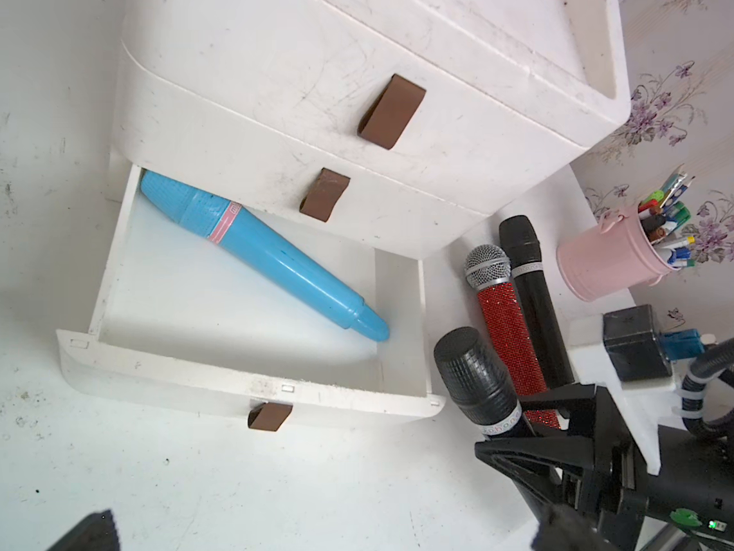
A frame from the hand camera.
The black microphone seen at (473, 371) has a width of 1.7 in.
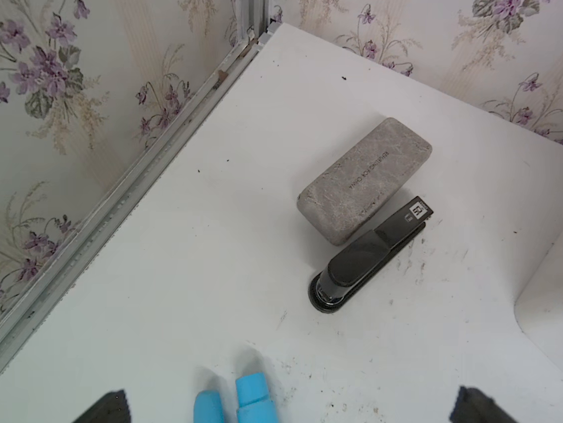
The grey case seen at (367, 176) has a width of 2.6 in.
